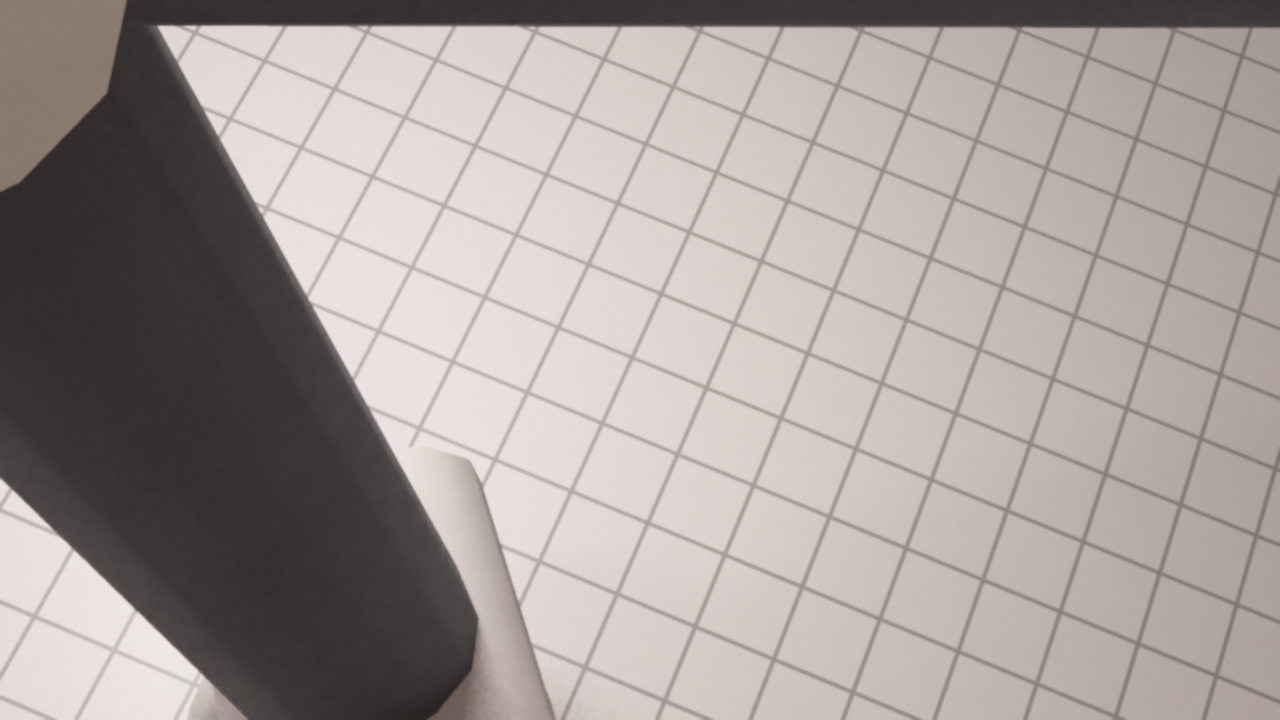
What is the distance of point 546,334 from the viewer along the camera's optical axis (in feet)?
3.18

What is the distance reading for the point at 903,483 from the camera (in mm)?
956

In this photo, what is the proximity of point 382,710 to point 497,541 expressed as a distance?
114 mm

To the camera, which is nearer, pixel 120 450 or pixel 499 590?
pixel 120 450

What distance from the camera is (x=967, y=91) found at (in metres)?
1.05

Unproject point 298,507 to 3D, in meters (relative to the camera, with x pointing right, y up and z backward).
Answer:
(-0.080, -0.035, -0.538)

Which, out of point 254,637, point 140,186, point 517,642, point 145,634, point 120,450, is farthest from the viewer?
point 145,634

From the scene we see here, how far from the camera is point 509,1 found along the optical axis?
0.39 meters

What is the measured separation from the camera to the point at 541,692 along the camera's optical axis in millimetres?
745

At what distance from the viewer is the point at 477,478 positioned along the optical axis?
30.94 inches

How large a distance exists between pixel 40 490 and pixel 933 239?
0.59m

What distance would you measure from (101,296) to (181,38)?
621mm

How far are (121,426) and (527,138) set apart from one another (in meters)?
0.57

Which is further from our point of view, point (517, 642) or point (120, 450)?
point (517, 642)

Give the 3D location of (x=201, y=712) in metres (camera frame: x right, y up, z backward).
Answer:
(-0.162, -0.130, -0.841)

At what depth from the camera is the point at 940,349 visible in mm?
988

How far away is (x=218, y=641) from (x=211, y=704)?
0.27 m

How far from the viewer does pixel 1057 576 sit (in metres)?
0.94

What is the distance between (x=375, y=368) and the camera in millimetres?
952

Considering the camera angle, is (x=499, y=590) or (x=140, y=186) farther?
(x=499, y=590)

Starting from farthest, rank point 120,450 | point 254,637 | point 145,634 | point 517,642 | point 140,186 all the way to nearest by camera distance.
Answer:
point 145,634 → point 517,642 → point 254,637 → point 120,450 → point 140,186

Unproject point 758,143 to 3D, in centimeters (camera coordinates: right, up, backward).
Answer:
(5.3, 9.7, -102.5)

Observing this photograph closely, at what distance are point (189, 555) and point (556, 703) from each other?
0.38 m
